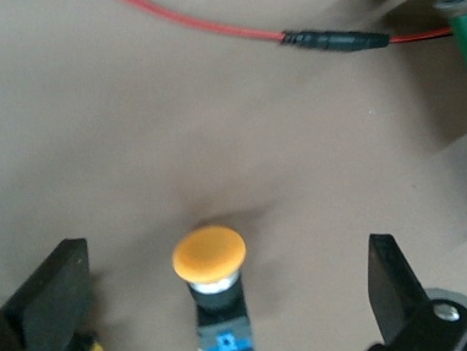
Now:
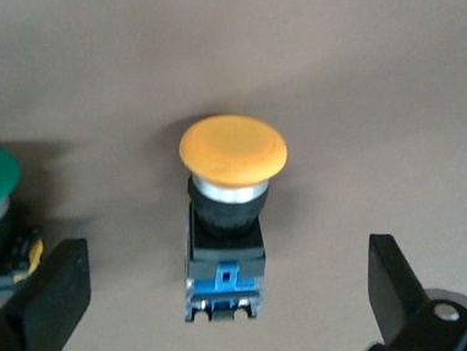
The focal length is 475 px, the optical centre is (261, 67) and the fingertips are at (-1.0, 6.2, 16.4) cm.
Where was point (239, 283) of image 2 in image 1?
[237, 344]
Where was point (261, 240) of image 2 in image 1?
[244, 311]
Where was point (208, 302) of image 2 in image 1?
out of view
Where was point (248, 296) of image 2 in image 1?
out of view
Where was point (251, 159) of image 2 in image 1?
[222, 259]
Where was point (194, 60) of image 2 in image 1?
[173, 197]
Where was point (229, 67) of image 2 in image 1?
[198, 195]
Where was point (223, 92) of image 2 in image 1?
[199, 212]
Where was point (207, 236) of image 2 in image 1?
[207, 316]
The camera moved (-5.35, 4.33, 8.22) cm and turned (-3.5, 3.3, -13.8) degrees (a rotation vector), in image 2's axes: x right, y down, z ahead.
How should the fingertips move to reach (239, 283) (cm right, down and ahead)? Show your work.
Same point in image 1: (237, 344)
Lens distortion: small
Corrected for the turn = (237, 344) rotated by (3.5, -3.3, 13.8) degrees = (150, 292)
Parallax in x = 150 − 239 = -89 px
Pixels from centre = 150 − 261 = -111 px
Depth = (focal length × move right − pixels from centre × move ahead) ÷ parallax = (475 × (-5.35) − (-111) × 8.22) ÷ (-89) = (-2541.25 − (-912.42)) ÷ (-89) = -1628.83 ÷ (-89) = 18.3 cm
Right of the camera = (x − centre x) × depth ÷ focal length = (239 − 261) × 18.3 ÷ 475 = -0.8 cm
Down from the camera = (y − centre y) × depth ÷ focal length = (283 − 67) × 18.3 ÷ 475 = 8.3 cm
From the fingertips = (right, down, depth) − fingertips = (-0.8, 8.3, 18.3) − (-1.0, 6.2, 16.4) = (0.2, 2.1, 1.9) cm
Between the fingers? no
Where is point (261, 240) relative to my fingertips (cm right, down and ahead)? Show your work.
Same point in image 1: (244, 311)
Lens distortion: small
Corrected for the turn = (244, 311) rotated by (3.5, -3.3, 13.8) degrees = (164, 263)
Parallax in x = 164 − 261 = -97 px
Pixels from centre = 164 − 261 = -97 px
Depth = (focal length × move right − pixels from centre × move ahead) ÷ parallax = (475 × (-5.35) − (-97) × 8.22) ÷ (-97) = (-2541.25 − (-797.34)) ÷ (-97) = -1743.91 ÷ (-97) = 18.0 cm
Right of the camera = (x − centre x) × depth ÷ focal length = (261 − 261) × 18.0 ÷ 475 = 0.0 cm
Down from the camera = (y − centre y) × depth ÷ focal length = (240 − 67) × 18.0 ÷ 475 = 6.6 cm
From the fingertips = (right, down, depth) − fingertips = (0.0, 6.6, 18.0) − (-1.0, 6.2, 16.4) = (1.0, 0.4, 1.6) cm
Between the fingers? maybe
